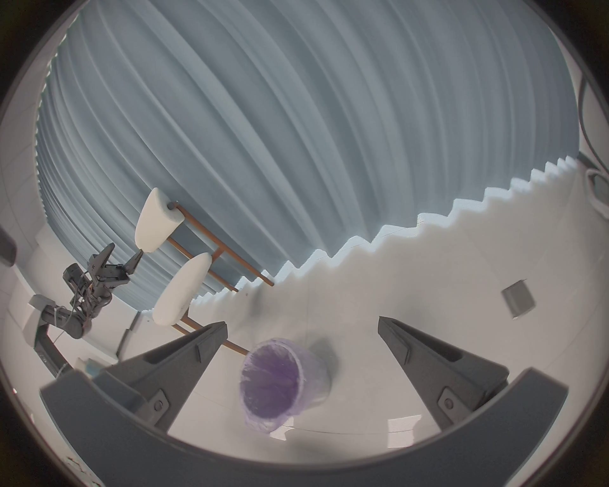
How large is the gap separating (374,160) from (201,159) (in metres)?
0.661

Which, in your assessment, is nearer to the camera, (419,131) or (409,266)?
(419,131)

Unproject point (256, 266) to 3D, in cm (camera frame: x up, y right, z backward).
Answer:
(-13.5, -28.2, -94.8)

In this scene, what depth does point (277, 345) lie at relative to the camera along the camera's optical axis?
424 millimetres

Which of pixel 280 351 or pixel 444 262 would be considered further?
pixel 444 262

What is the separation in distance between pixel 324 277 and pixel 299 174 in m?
0.507

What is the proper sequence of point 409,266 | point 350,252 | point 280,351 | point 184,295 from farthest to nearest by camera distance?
1. point 350,252
2. point 409,266
3. point 184,295
4. point 280,351

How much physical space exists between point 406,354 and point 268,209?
0.717 m

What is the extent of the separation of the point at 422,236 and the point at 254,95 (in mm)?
884

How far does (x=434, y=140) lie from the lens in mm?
447

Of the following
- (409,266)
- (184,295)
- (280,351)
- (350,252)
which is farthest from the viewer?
(350,252)

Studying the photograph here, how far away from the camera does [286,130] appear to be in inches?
20.00

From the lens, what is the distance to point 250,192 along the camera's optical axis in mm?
651

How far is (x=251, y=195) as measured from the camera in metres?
0.659

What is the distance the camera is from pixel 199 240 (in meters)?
0.869

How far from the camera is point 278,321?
0.783 meters

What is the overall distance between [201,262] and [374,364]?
30.93 inches

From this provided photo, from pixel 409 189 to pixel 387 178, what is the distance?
3.81 inches

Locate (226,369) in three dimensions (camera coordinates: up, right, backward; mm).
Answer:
(-683, -424, -709)

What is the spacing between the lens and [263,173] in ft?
2.117

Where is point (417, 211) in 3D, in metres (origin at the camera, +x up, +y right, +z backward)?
(0.152, 0.526, -0.664)

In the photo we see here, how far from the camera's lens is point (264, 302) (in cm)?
93.1

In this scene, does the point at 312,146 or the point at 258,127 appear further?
the point at 312,146
